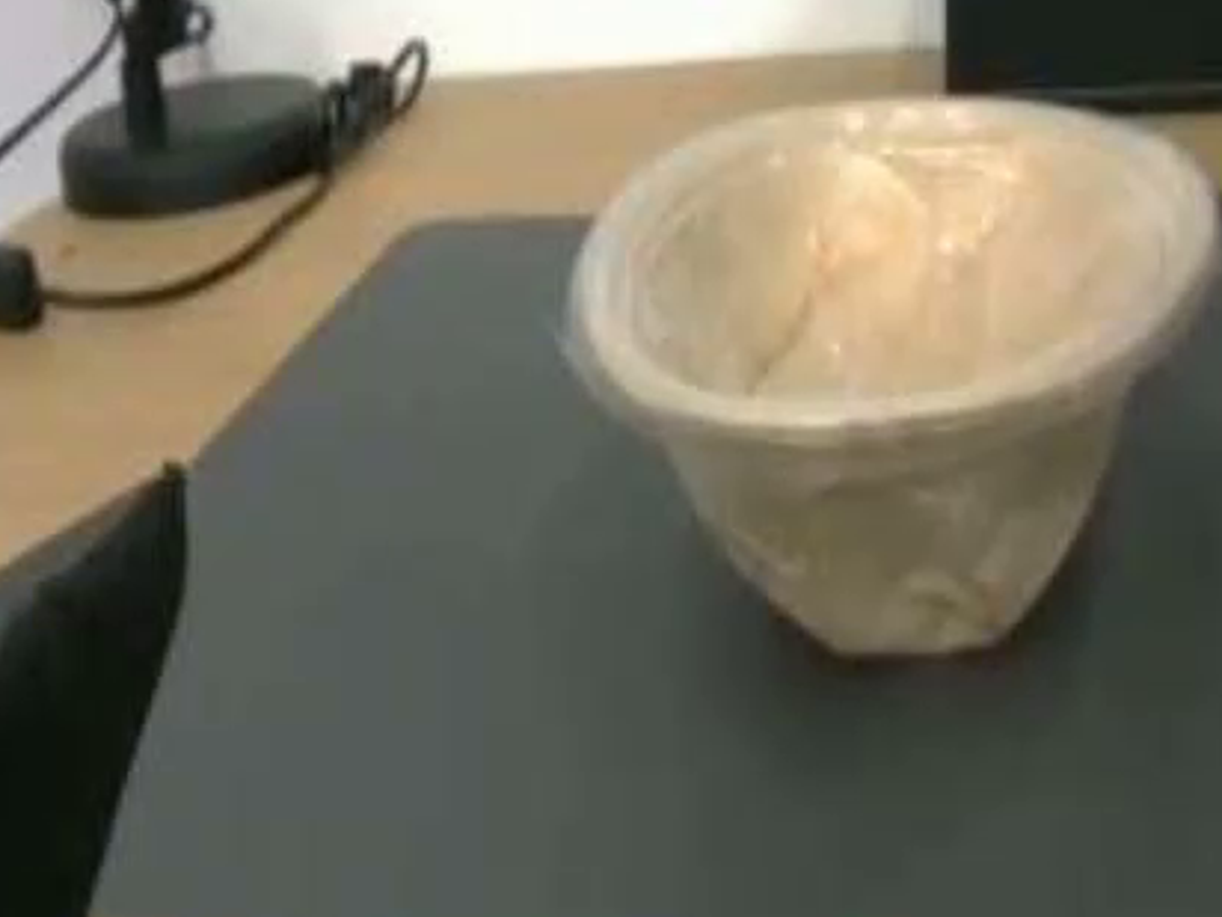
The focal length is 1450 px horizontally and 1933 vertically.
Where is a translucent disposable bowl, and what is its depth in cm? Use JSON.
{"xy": [879, 316], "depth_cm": 41.3}
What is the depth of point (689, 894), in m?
0.298
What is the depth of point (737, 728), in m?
0.337
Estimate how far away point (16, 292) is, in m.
0.598
